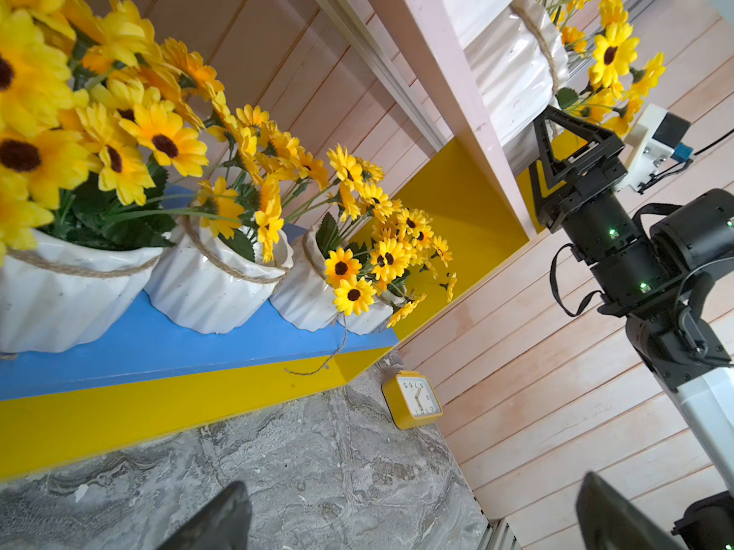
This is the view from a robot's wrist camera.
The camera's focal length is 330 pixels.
the twine @ [548, 54] side-to-side offset from the gripper axis (mm; positive means right): 107
jaw tips to the twine @ [548, 54] forward along the gripper's axis (mm): 254
Tool tip up/down in camera frame to the twine @ [548, 54]: up
